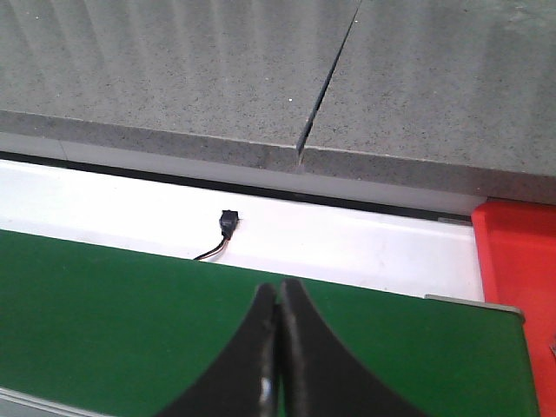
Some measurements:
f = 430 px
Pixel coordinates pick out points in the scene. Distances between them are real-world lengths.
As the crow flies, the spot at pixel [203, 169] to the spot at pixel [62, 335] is 29cm.
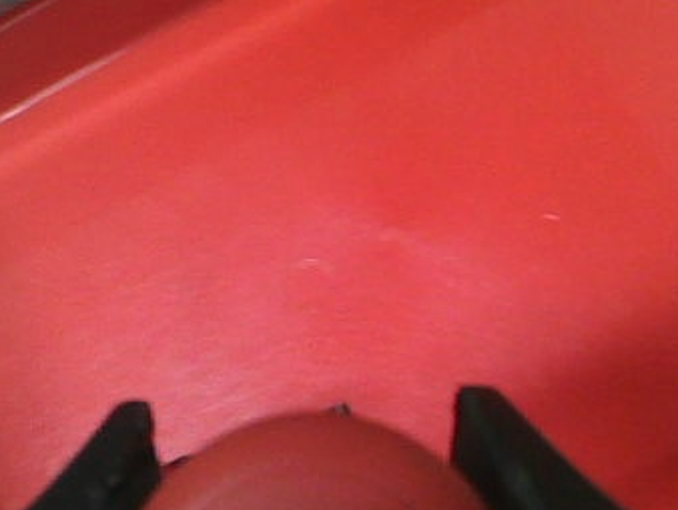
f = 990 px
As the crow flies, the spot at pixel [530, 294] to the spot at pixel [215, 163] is 11cm.
